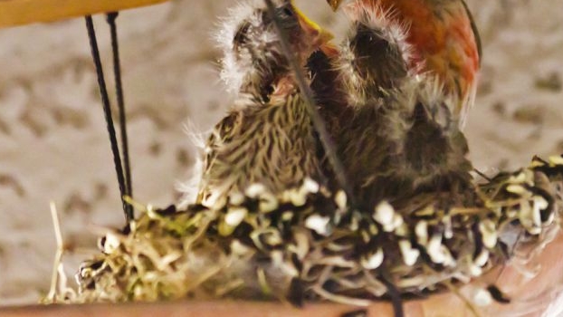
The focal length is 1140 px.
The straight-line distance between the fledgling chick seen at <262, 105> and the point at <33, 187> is 17.7 cm.
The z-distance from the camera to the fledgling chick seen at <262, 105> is 31.1 cm.
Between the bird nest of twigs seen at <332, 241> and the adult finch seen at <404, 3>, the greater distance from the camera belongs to the adult finch.
